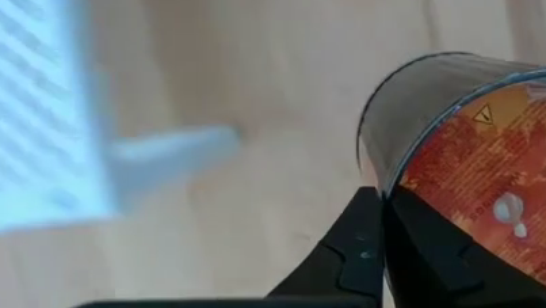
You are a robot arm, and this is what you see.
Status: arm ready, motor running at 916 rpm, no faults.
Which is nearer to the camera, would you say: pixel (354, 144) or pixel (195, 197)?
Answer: pixel (354, 144)
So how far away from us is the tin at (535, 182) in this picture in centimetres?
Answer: 11.3
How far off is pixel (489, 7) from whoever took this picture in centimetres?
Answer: 24.1
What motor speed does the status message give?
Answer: The motor speed is 916 rpm.
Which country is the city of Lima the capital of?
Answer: Lima is the capital of Peru.
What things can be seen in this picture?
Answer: There is a metal can with a red and orange label, a black gripper, a blurry pale blue-white object and a light wooden surface.
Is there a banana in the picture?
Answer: No, there is no banana in view.
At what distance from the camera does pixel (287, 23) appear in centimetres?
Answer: 28.5
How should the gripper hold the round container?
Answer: Grip it firmly but gently so that it doesn't slip or get dented.
